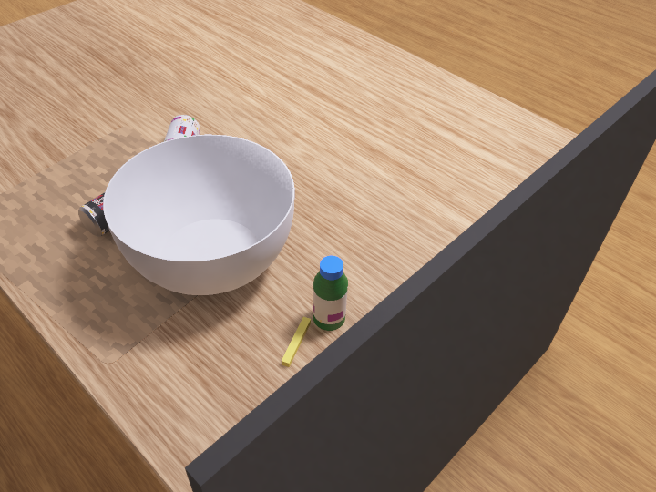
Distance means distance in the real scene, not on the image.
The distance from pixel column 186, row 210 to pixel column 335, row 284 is 31.2cm.
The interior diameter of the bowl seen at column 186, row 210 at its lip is 25.0cm.
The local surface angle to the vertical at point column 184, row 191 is 29°.
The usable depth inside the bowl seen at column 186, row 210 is 12.5cm.
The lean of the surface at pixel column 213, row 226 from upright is 90°.
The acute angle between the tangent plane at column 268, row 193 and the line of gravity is 23°.
